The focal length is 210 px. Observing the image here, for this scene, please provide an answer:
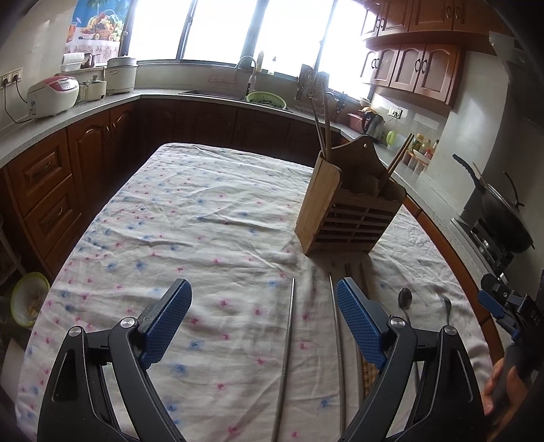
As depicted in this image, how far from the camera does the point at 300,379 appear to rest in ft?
0.54

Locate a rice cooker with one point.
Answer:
[53, 95]

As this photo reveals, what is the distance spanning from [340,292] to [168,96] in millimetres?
1475

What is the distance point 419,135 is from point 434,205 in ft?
2.82

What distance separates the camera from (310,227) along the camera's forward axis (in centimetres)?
30.1

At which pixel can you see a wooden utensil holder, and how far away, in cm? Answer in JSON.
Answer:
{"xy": [343, 218], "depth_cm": 27.9}

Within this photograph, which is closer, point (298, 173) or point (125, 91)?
point (298, 173)

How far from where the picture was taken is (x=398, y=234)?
43.6cm

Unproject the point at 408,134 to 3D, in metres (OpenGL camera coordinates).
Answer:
(1.129, 0.687, -1.222)

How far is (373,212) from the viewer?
28.3 cm

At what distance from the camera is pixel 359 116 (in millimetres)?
1496

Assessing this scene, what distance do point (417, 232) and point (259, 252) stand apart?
48.0cm

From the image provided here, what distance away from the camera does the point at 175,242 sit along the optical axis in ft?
0.88

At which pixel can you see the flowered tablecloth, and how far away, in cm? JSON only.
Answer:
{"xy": [190, 218], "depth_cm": 31.2}

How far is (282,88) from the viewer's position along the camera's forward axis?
5.098 feet

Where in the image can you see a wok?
[503,218]

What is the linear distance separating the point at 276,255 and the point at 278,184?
218mm

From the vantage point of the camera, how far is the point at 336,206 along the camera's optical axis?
0.26m

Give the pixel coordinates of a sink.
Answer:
(218, 95)

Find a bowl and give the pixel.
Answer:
(29, 299)

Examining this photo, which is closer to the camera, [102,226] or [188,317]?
[188,317]

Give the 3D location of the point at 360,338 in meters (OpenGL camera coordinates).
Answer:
(0.045, -0.053, -0.077)

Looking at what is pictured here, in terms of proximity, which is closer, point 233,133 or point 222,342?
point 222,342
